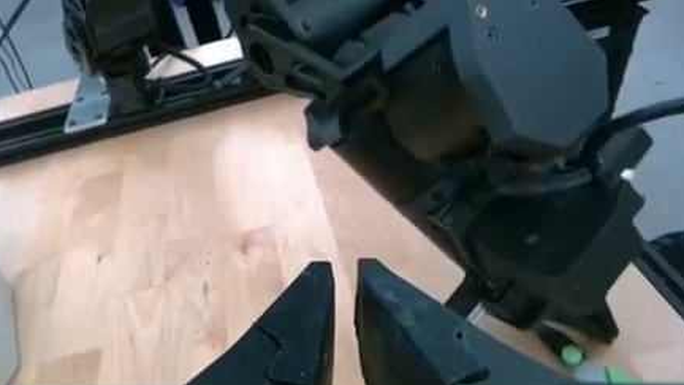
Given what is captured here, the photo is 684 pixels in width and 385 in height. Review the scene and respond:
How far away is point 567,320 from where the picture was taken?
310 millimetres

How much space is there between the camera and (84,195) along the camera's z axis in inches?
19.24

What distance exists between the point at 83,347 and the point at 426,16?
32.5 centimetres

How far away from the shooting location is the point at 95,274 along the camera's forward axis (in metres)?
0.41

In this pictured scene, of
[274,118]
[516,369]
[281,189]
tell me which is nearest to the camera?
[516,369]

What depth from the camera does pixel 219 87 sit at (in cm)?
56.7

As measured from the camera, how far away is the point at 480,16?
0.639 feet

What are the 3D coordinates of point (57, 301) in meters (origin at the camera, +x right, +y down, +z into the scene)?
(-0.229, 0.088, 0.392)

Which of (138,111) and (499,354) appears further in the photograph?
(138,111)

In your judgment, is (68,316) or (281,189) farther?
(281,189)

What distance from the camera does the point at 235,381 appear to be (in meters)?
0.06

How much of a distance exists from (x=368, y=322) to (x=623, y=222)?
0.18m

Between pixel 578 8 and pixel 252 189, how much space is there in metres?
0.42

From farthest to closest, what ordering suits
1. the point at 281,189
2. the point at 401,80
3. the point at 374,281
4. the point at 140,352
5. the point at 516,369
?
the point at 281,189, the point at 140,352, the point at 401,80, the point at 374,281, the point at 516,369

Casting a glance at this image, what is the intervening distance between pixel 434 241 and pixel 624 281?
0.15 m

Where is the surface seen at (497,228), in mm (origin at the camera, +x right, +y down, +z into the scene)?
(74, 17, 255)

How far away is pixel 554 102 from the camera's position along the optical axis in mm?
202

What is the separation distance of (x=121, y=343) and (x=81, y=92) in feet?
1.21

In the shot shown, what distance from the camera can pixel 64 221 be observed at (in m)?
0.46

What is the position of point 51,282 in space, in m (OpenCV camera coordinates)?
(-0.244, 0.076, 0.407)

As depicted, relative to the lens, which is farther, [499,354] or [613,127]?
[613,127]

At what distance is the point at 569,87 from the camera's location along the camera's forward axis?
0.682 ft

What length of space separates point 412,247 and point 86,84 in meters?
0.47
